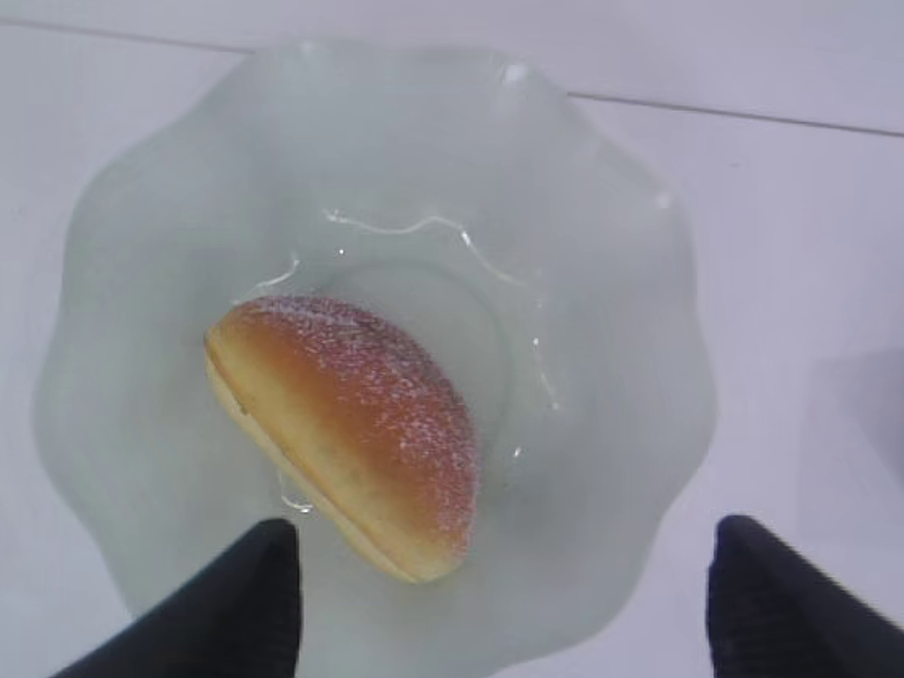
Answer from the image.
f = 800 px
Prompt: Is the wavy pale plate at pixel column 605, row 407 most distant from the left or right edge of the photo?
Response: left

Prompt: Gripper shoves the bread at pixel column 348, row 430 sideways, camera view: which way does it go, left or right?
Response: left

Prompt: If this photo were flipped top-to-bottom, on which side would the wavy pale plate at pixel column 605, row 407 appear, right or left?
Response: right

